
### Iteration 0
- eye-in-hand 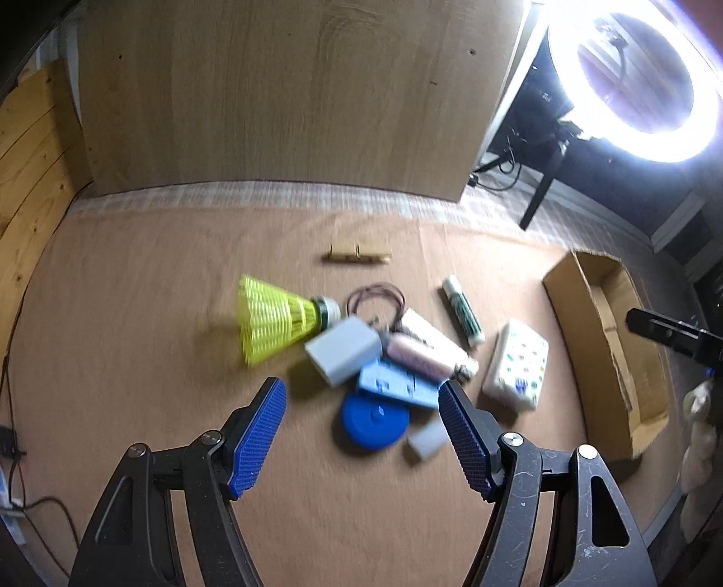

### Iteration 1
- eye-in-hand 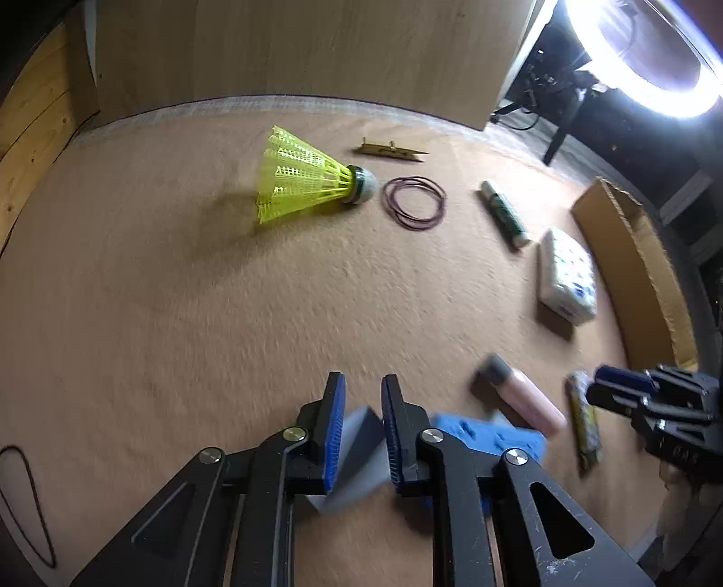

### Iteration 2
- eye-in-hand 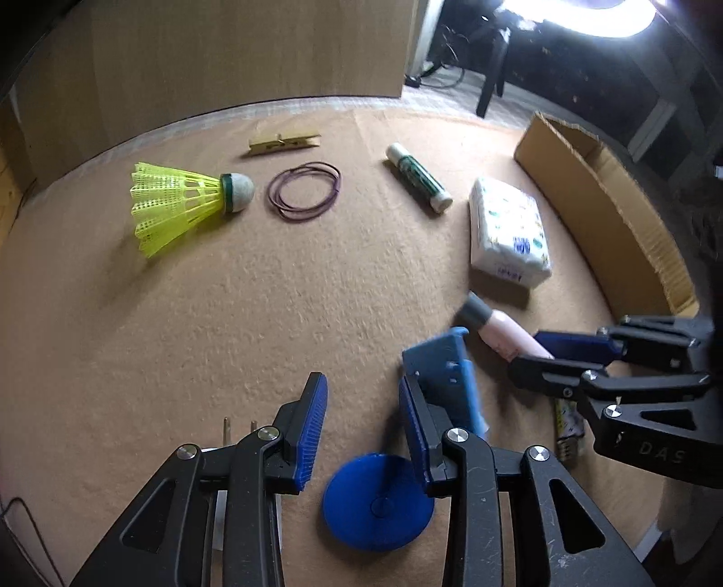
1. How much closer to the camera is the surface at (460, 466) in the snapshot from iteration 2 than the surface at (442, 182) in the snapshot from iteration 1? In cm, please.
15.2 centimeters.
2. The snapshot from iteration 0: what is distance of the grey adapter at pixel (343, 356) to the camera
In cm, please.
18.9 centimeters.
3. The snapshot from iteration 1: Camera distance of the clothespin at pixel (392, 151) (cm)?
21.5 centimeters.
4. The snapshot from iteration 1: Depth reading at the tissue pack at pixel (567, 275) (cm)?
16.9 centimeters.
